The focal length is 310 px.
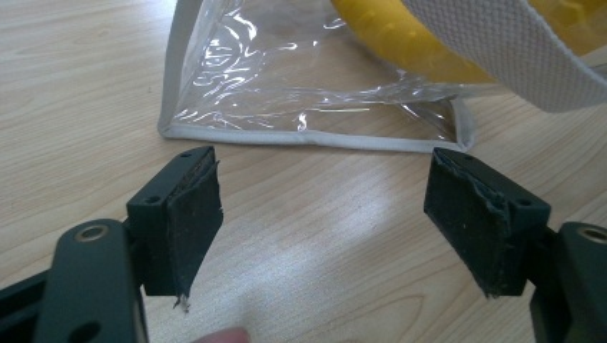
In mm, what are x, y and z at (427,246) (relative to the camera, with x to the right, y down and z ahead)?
(69, 42, 172)

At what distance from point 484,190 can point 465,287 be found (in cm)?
10.4

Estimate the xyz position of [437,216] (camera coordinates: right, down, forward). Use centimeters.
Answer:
(4.5, 1.5, 10.5)

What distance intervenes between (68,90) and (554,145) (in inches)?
13.86

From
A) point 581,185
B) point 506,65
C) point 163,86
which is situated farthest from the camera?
point 581,185

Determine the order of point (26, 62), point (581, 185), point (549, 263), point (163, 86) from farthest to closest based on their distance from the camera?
point (26, 62), point (581, 185), point (163, 86), point (549, 263)

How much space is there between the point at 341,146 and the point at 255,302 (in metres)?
0.108

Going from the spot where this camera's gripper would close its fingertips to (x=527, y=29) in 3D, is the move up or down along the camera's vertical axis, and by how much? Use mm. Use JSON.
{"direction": "up", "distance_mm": 39}

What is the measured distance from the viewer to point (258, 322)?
0.146 m

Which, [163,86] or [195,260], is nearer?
[195,260]

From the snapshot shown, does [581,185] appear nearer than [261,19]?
Yes

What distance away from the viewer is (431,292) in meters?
0.158

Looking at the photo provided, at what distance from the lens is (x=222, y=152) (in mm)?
200

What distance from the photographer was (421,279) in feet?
0.531

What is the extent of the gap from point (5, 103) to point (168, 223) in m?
0.229

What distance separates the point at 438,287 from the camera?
160 millimetres

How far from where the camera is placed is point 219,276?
0.157 meters

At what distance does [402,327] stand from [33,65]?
1.017ft

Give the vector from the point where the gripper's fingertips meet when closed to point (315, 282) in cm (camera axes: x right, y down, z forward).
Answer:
(0.1, 6.1, 5.0)

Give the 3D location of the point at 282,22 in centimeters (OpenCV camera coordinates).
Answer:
(-1.9, -13.8, 28.6)

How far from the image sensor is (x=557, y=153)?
0.708 feet

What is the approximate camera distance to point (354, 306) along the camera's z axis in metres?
0.152

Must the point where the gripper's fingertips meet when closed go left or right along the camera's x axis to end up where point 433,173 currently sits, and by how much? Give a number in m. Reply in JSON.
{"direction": "right", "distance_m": 0.040}

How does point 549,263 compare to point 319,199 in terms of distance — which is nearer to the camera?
point 549,263

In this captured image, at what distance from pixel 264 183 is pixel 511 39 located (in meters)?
0.137

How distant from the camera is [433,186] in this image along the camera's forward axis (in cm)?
10.8

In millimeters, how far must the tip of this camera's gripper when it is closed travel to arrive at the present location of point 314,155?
96
